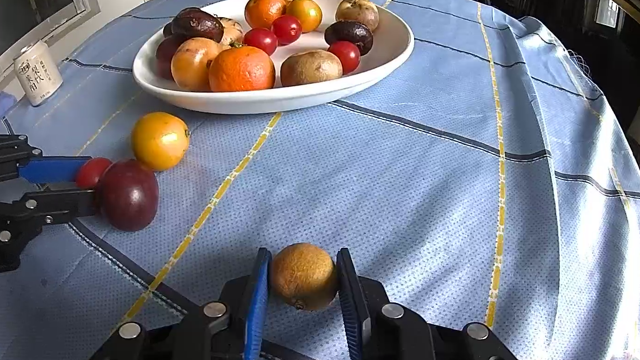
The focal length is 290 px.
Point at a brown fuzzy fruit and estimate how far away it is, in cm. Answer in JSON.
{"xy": [303, 279], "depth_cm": 10.3}
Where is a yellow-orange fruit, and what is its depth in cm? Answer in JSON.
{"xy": [160, 141], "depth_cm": 15.1}
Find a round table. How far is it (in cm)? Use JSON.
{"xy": [396, 170], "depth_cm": 16.5}
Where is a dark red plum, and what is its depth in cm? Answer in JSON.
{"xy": [129, 196], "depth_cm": 13.0}
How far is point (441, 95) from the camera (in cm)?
21.1
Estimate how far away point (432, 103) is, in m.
0.20
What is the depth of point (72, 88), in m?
0.28
